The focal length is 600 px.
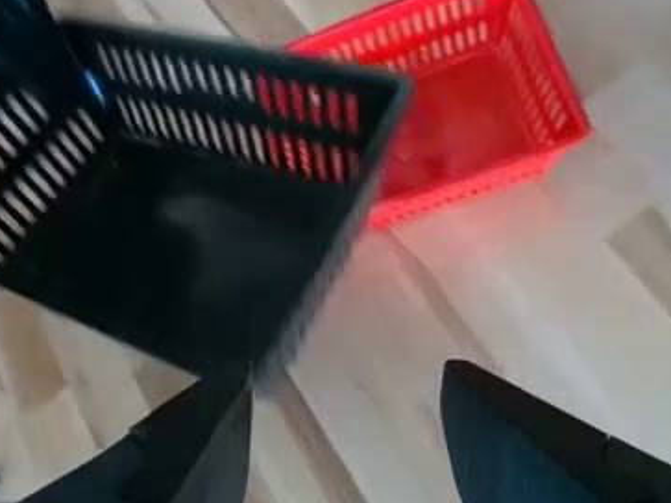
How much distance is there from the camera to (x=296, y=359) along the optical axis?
0.347 m

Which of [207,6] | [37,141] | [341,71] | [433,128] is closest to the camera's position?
[341,71]

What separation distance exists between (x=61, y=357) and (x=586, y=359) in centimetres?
32.2

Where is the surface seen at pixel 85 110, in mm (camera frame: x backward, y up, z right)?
(-299, 71, -126)

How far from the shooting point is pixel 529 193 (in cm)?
34.0

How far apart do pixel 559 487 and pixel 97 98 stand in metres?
0.292

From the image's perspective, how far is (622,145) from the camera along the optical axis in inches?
13.19

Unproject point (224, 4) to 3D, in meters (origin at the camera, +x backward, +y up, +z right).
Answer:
(-0.433, 0.176, -0.080)

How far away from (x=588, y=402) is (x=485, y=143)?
15.3 cm

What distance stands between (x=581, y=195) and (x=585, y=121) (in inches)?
2.34

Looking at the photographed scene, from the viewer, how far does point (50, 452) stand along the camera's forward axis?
37.1 centimetres

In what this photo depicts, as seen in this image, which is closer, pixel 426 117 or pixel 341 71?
pixel 341 71

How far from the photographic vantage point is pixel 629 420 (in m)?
0.298

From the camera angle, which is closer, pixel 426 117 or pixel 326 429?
pixel 326 429

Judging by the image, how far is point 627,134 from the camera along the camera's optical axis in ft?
1.103

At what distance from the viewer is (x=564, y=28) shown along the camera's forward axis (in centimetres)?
36.2

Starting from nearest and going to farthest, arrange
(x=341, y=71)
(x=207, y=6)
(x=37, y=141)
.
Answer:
1. (x=341, y=71)
2. (x=37, y=141)
3. (x=207, y=6)

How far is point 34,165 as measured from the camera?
286 millimetres

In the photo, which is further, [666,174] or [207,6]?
[207,6]

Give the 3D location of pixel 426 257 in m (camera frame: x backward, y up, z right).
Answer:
(-0.345, -0.004, 0.051)

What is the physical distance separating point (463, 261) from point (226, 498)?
0.893 feet

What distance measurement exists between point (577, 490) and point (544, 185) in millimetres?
294

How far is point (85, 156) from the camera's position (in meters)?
0.305
